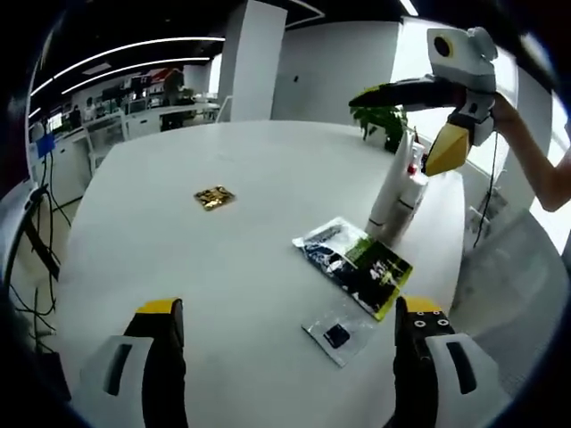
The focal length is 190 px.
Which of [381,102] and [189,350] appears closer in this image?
[189,350]

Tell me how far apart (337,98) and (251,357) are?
3.089 m

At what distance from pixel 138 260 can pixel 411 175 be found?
0.418m

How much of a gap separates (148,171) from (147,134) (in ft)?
6.015

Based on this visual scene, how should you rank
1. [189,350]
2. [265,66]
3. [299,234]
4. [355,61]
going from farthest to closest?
[265,66]
[355,61]
[299,234]
[189,350]

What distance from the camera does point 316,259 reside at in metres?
0.245

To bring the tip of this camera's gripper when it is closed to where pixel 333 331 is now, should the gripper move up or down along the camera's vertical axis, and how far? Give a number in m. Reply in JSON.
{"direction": "down", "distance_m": 0.072}

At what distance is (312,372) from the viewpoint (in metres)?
0.129

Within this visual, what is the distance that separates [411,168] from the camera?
0.253 metres

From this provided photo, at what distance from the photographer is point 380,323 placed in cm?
17.5

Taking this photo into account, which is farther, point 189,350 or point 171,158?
point 171,158

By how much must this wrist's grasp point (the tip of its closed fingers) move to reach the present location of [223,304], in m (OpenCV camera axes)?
(-0.068, 0.046, 0.052)

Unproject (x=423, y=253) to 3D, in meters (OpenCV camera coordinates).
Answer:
(0.248, 0.074, 0.282)

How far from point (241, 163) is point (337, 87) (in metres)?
2.747

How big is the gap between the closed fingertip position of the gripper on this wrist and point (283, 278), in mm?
97

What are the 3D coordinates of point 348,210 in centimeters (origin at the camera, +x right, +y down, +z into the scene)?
(11.5, -0.6, 35.9)

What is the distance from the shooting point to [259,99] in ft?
8.275

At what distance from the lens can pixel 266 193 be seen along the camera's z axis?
369mm

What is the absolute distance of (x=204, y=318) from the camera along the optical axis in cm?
15.8

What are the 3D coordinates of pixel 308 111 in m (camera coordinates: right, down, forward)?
(0.315, -1.763, 2.889)

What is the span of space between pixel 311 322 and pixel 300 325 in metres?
0.013

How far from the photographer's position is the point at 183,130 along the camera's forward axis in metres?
0.755

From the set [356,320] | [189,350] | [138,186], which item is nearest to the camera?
[189,350]

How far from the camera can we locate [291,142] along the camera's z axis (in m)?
0.708

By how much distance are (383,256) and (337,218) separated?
4.24 inches

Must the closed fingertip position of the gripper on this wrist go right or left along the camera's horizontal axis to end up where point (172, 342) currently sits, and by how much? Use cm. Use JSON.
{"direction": "left", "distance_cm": 4.9}

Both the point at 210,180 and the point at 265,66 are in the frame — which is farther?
the point at 265,66
